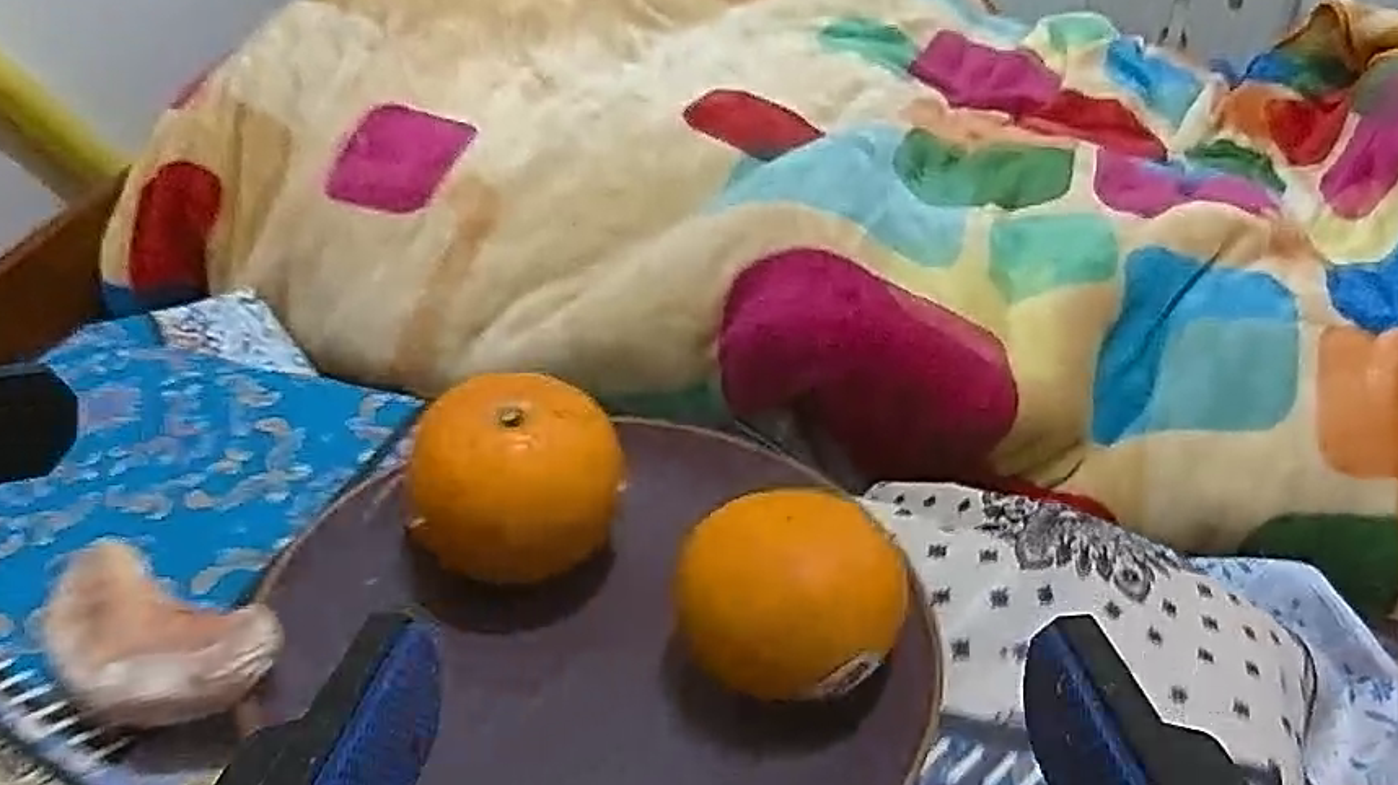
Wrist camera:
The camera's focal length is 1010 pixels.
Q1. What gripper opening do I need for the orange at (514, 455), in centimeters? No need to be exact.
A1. Around 6 centimeters across.

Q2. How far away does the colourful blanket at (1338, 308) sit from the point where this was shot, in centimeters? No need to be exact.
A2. Somewhere near 53 centimeters.

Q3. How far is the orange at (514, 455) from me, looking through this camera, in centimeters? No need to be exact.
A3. 28 centimeters, roughly.

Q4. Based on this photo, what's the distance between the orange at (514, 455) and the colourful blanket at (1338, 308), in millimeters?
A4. About 504 millimeters, straight-line.

